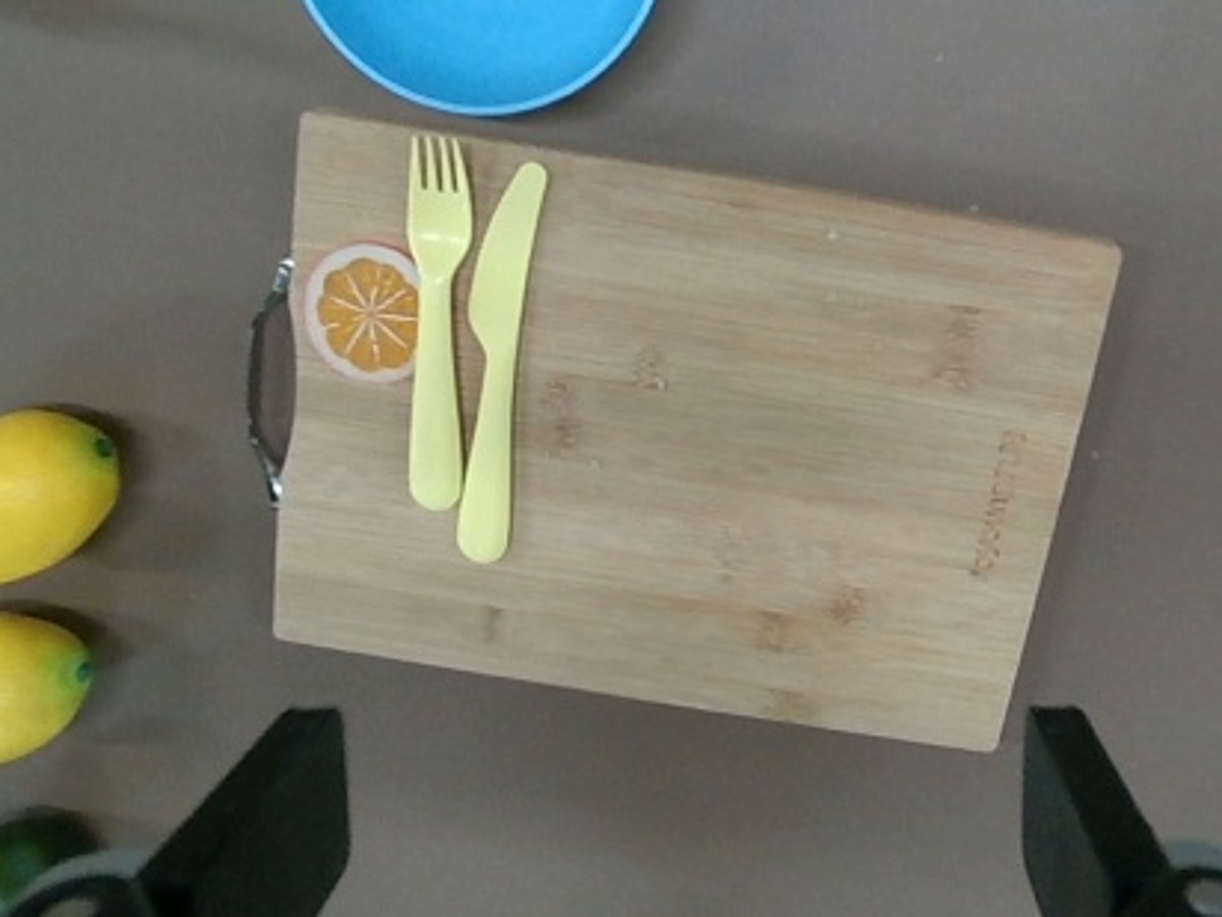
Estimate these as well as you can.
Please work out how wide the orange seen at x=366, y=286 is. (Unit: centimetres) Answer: 4.6 centimetres
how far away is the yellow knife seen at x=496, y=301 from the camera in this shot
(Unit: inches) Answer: 18.2 inches
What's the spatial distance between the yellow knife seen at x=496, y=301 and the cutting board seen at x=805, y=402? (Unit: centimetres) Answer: 13.1 centimetres
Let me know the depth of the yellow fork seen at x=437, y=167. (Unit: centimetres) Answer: 44.8 centimetres
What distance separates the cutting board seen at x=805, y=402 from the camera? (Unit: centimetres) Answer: 47.3 centimetres
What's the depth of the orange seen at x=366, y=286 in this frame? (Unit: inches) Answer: 18.2 inches
